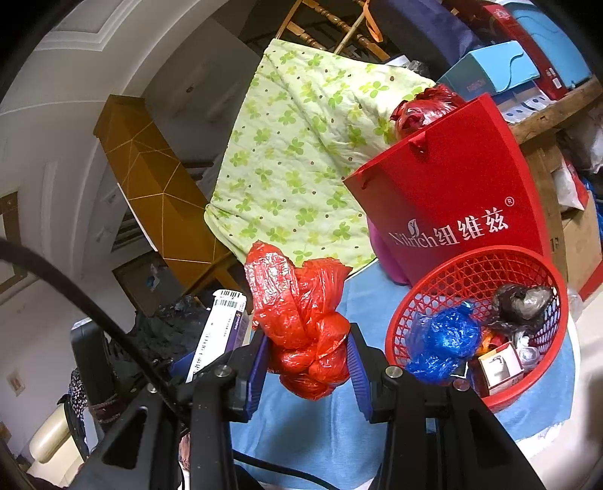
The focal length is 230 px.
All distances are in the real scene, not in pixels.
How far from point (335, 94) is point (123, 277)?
482.6 cm

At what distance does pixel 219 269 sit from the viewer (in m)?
1.341

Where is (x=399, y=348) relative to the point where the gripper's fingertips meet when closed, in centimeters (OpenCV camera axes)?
(12.0, 7.0, 14.0)

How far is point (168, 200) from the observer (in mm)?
1247

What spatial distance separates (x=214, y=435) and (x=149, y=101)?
3.098m

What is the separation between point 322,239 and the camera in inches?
47.93

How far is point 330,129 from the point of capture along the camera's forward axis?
833 mm

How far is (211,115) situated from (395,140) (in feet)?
10.860

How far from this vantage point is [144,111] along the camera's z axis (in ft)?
4.331

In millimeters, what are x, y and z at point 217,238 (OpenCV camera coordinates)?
(-588, -180, 1462)

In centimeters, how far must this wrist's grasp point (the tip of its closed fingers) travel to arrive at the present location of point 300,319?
2.1

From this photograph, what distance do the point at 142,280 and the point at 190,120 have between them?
10.565ft

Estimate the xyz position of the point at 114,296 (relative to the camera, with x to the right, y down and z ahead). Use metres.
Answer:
(-3.715, 0.589, 3.336)

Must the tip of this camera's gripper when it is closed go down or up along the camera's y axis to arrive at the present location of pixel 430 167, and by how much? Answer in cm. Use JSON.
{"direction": "up", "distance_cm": 16.6}

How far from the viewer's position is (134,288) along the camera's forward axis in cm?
368.8

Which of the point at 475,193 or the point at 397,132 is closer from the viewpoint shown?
the point at 475,193

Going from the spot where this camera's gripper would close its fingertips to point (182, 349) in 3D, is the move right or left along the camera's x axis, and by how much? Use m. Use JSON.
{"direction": "left", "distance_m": 0.560}

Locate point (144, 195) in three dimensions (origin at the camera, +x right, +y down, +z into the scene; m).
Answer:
(-1.115, -0.485, 1.268)

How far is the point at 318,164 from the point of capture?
3.733ft

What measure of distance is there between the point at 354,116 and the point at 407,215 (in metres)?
0.550

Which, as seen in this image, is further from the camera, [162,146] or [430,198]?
[162,146]

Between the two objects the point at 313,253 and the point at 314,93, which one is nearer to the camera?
the point at 314,93

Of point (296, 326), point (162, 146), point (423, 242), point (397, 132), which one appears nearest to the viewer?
point (296, 326)

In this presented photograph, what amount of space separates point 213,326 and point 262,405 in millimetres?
439

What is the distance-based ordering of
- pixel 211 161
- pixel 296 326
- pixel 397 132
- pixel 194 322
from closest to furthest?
pixel 296 326 < pixel 397 132 < pixel 194 322 < pixel 211 161

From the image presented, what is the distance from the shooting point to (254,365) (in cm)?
8.7

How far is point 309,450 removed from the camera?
317mm
